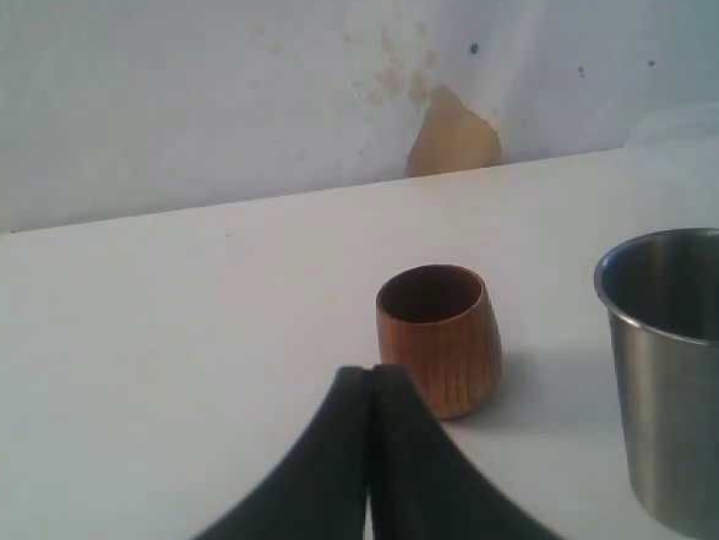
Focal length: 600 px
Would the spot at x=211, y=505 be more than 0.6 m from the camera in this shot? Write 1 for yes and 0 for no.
0

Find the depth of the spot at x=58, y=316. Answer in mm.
About 572 mm

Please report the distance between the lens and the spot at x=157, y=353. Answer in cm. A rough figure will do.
About 49 cm

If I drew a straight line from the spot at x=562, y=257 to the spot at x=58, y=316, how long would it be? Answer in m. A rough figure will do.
About 0.46 m

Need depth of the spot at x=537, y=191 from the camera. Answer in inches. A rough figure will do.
About 24 in

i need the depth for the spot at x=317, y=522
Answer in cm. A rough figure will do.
About 7 cm

